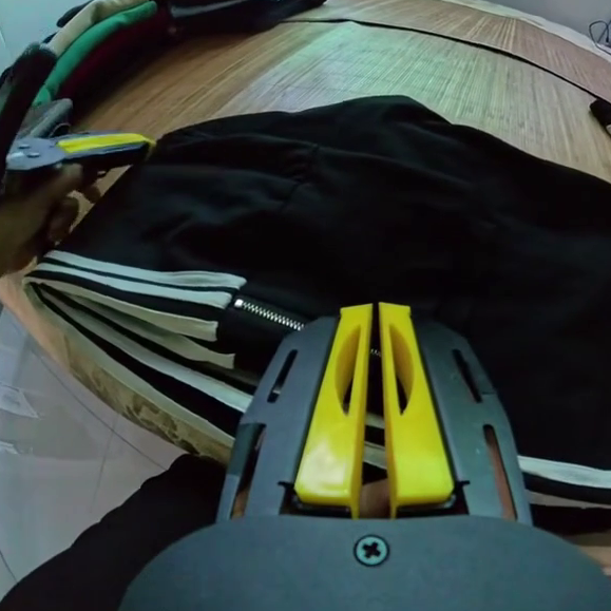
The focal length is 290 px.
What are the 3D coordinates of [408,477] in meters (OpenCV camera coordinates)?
(0.022, 0.039, 0.057)

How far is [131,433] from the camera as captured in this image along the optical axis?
0.798 meters

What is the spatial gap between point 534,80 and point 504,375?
1.833 feet

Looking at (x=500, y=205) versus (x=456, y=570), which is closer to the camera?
(x=456, y=570)

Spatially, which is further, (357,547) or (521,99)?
(521,99)

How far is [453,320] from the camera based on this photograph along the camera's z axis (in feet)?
0.543

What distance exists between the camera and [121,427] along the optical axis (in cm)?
81.0

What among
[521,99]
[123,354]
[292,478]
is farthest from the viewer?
[521,99]

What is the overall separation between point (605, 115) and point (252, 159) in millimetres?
546

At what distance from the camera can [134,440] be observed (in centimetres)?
78.6

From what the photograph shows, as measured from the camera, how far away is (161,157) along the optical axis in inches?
11.10

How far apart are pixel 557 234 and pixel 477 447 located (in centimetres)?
21.1

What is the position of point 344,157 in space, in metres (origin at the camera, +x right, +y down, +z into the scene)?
(0.026, -0.116, 0.216)

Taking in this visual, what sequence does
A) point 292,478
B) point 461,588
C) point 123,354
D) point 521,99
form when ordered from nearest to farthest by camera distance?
1. point 461,588
2. point 292,478
3. point 123,354
4. point 521,99

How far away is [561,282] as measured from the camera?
152 mm

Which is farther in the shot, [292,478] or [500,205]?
[500,205]

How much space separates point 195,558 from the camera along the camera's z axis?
1.73 inches

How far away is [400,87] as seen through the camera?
1.073 ft

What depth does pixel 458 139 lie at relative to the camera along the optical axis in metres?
0.218

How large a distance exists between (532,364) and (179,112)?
1.691ft

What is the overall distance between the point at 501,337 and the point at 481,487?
13.2cm

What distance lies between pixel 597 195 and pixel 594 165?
0.479 ft

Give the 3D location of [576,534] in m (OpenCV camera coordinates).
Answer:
(0.158, 0.144, 0.092)
